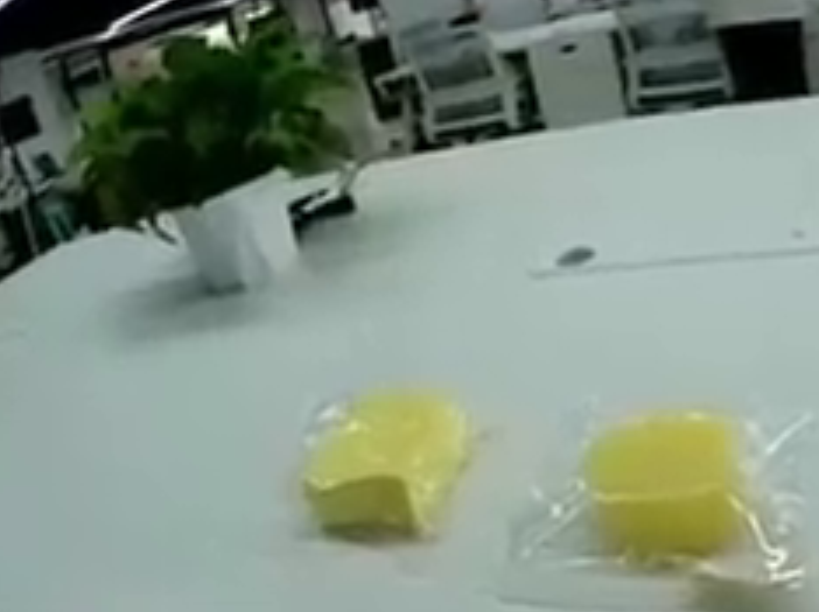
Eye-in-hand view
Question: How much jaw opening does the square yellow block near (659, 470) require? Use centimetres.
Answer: 7.0 centimetres

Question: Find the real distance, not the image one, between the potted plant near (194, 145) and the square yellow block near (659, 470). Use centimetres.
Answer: 66.6 centimetres

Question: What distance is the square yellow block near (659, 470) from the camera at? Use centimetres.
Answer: 34.6 centimetres

